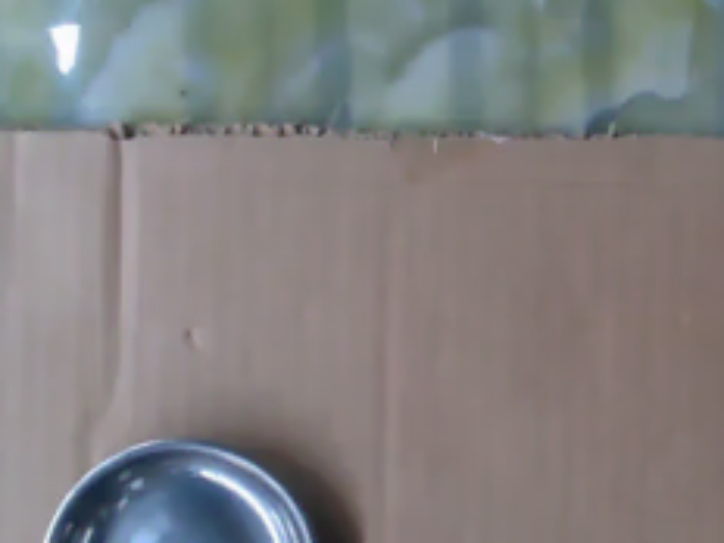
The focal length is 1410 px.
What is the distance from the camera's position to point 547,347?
412 mm

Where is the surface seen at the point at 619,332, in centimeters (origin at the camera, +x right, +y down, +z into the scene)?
(7.5, 1.8, 40.9)

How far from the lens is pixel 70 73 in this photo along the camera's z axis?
442mm

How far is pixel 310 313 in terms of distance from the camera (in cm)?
42.3

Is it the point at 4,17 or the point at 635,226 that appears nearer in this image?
the point at 635,226

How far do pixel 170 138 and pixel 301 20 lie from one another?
5.2 centimetres

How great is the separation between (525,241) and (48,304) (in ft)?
0.46

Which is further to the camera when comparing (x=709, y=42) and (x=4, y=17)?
(x=4, y=17)

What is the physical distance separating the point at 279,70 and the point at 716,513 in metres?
0.18

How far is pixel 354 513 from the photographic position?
419mm

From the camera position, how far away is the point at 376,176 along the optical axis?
16.63 inches

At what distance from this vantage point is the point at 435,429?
1.365 feet

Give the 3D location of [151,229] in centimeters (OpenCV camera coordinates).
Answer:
(-6.0, -1.2, 43.1)

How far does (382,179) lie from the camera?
0.42 meters

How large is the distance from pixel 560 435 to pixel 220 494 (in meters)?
0.10

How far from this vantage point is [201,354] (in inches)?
16.81

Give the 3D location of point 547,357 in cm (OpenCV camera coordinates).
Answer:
(5.4, 2.5, 41.2)

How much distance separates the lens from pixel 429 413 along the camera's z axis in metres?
0.42

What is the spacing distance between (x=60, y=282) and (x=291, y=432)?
0.08 meters

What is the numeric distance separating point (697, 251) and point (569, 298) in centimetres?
4.0
